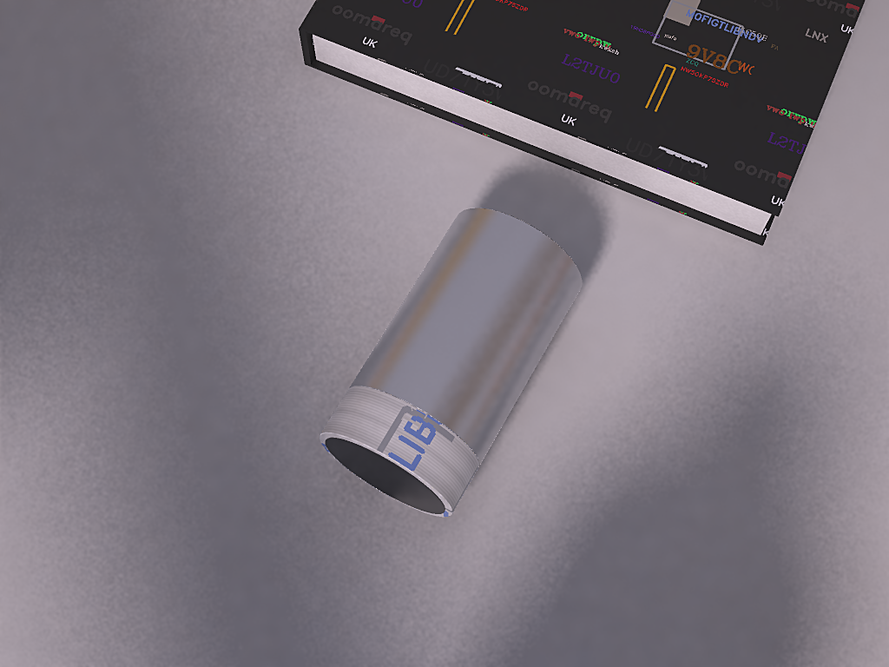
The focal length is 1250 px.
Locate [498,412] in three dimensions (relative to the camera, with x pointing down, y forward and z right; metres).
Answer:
(0.017, 0.266, 0.012)

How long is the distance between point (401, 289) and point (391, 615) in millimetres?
78

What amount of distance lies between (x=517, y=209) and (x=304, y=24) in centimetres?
7.0

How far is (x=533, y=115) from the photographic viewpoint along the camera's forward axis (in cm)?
30.1

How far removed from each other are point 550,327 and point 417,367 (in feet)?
0.112

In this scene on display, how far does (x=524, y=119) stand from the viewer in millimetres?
306

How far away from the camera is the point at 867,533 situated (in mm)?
279

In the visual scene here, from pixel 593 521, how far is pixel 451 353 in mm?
54

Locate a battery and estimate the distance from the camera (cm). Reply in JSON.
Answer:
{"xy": [453, 360], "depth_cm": 25.9}

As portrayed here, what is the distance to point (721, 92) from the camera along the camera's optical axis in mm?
304

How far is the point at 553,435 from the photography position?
288 millimetres

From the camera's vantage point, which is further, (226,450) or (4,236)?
(4,236)

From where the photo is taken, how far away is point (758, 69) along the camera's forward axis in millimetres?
306

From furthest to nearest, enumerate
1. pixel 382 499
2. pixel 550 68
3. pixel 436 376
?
pixel 550 68
pixel 382 499
pixel 436 376

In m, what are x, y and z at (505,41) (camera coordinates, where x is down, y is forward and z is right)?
(-0.072, 0.309, 0.015)

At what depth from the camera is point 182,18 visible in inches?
13.03

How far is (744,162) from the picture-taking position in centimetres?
29.6

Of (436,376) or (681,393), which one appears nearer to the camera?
(436,376)
